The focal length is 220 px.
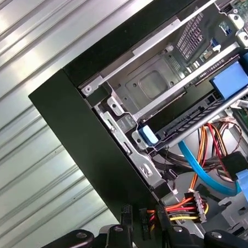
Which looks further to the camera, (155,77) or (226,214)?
(155,77)

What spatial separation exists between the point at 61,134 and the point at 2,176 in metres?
0.250

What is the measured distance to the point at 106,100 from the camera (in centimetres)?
18.4

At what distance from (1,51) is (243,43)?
349mm

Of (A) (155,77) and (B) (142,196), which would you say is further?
(A) (155,77)

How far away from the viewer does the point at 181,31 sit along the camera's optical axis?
26.7 cm

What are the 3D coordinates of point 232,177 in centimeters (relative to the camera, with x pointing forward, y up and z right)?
(13.3, -3.4, 6.9)

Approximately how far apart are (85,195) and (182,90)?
0.798 ft

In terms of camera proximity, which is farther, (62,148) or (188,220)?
(62,148)

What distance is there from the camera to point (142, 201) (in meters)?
0.169

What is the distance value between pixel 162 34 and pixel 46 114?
0.364ft

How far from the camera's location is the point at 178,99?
0.610 feet

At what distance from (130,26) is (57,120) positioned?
92 mm

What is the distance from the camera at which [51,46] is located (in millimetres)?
352

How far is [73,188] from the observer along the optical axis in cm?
35.1

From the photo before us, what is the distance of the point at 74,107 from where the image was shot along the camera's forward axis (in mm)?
172

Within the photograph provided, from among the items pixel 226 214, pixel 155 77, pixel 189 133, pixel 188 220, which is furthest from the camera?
pixel 155 77

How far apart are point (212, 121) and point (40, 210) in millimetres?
310

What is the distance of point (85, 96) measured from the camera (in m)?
0.178

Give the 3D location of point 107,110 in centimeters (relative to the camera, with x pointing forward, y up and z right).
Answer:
(18.4, 1.1, -1.4)

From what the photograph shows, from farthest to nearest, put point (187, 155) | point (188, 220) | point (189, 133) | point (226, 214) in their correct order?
1. point (226, 214)
2. point (187, 155)
3. point (189, 133)
4. point (188, 220)

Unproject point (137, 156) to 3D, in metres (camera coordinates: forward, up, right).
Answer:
(0.174, -0.026, 0.011)

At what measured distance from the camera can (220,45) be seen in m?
0.210
